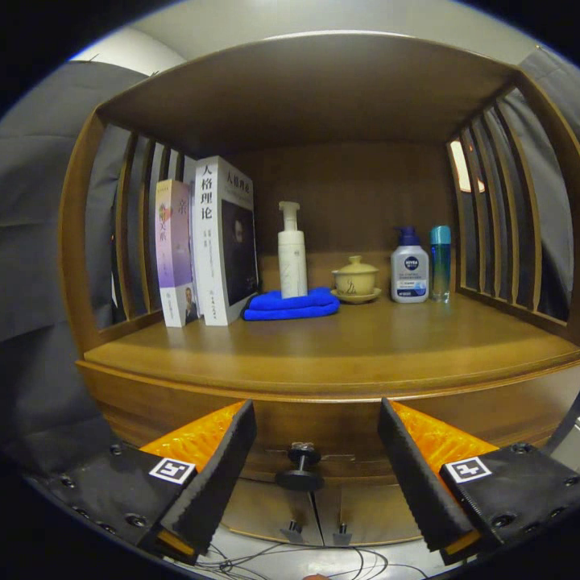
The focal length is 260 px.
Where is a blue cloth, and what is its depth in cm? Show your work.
Pixel: (317, 304)
Opposite edges: (247, 308), (338, 300)
Apparent size = √((338 - 247)² + (308 - 300)²) = 91 px
Physical size ≈ 12.6 cm
Depth = focal length × physical size / apparent size = 260 × 12.6 / 91 = 36.0 cm
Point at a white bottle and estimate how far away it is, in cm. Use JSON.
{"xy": [288, 238], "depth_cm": 39.7}
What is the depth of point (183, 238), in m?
0.328
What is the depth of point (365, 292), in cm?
41.6
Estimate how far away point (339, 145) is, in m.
0.449
